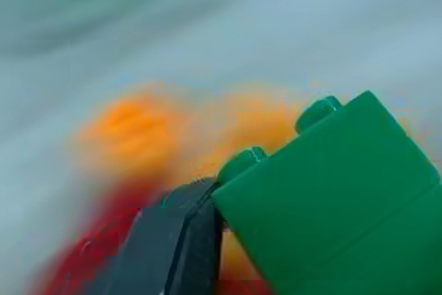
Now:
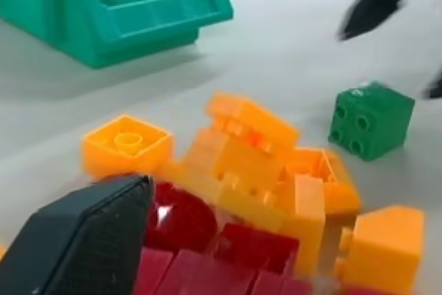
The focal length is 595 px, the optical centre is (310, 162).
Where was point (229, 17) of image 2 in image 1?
out of view
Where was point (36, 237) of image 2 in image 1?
on the gripper
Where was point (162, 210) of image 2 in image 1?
hidden
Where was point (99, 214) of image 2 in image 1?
on the gripper
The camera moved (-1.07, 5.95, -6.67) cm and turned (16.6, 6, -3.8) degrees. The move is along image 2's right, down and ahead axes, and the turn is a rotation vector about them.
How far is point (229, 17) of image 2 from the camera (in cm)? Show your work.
Match in image 1: out of view, so can't triangulate
Estimated depth ≈ 48.5 cm
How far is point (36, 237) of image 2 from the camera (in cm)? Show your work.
Match in image 1: it moves with the camera, so can't triangulate
Estimated depth ≈ 7.2 cm
